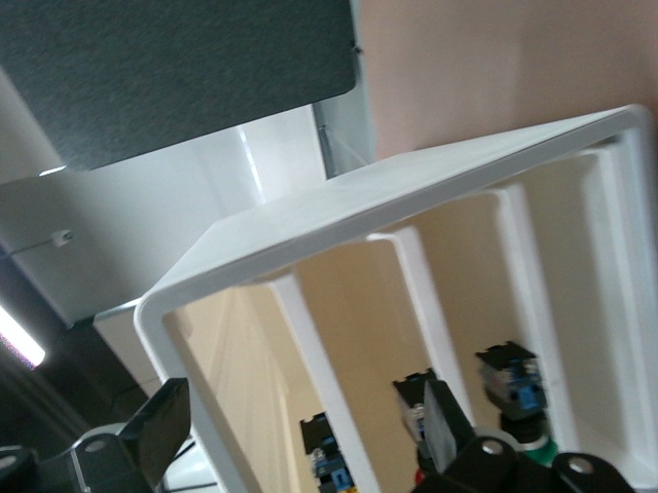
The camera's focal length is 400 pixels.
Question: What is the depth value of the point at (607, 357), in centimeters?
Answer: Close to 28.8cm.

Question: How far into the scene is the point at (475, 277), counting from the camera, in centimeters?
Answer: I'd estimate 27.3cm.

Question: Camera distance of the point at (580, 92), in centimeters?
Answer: That's 26.6cm.

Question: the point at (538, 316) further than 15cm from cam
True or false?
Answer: true

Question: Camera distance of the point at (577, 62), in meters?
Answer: The depth is 0.261m.

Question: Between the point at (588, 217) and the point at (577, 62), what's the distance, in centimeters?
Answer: Looks like 10.3cm.

